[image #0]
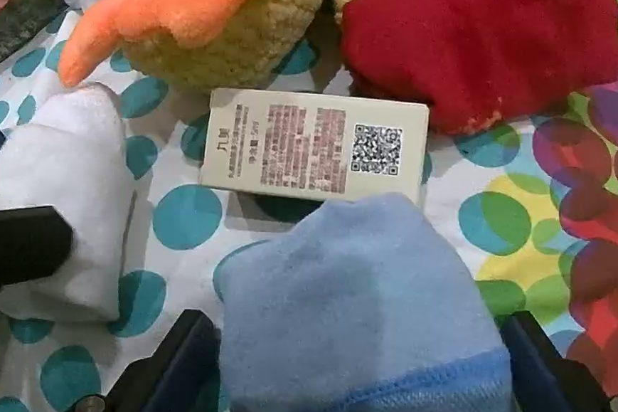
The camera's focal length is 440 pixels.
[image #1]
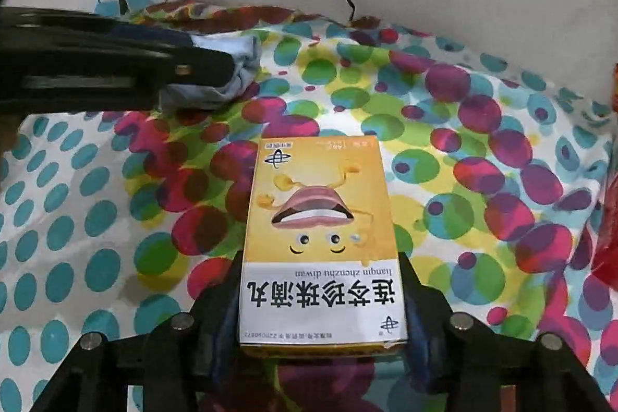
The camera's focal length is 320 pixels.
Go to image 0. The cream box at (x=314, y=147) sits 12.1 centimeters from the camera.
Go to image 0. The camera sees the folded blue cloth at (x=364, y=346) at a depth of 8.9 centimeters.
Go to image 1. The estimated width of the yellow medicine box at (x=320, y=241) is 4.9 centimeters.
